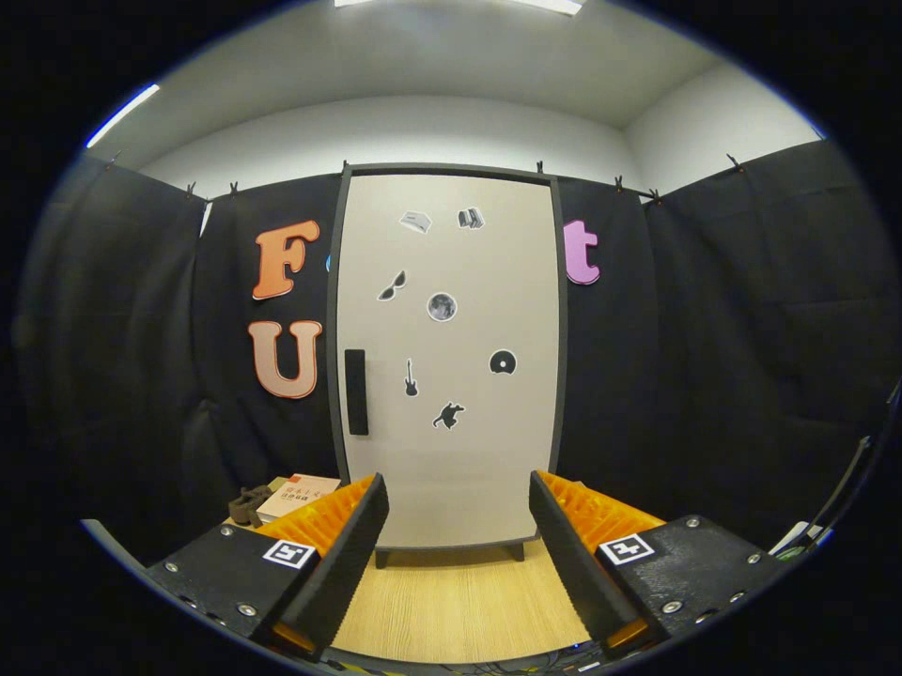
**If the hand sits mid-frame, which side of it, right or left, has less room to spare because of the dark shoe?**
Left

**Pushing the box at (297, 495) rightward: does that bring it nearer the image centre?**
Yes

